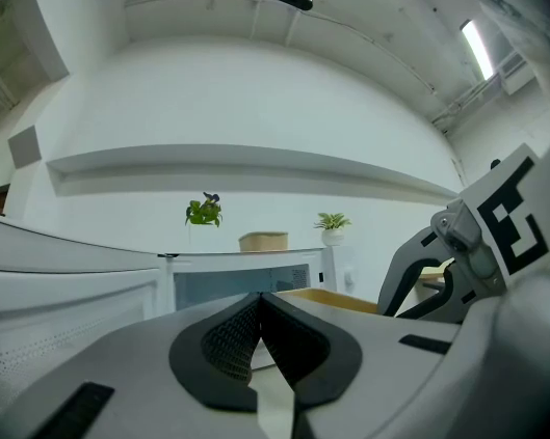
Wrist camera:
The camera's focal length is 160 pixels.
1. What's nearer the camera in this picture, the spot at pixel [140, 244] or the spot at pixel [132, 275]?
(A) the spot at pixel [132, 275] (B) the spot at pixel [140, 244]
(A) the spot at pixel [132, 275]
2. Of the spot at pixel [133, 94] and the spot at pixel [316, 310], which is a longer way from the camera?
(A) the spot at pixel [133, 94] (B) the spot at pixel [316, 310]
(A) the spot at pixel [133, 94]
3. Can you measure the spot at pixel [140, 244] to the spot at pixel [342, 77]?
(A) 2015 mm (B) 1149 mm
(A) 2015 mm
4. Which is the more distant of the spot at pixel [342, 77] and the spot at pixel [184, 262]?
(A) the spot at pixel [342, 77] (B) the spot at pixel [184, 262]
(A) the spot at pixel [342, 77]
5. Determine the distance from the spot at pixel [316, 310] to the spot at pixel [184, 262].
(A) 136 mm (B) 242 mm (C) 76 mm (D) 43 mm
(B) 242 mm
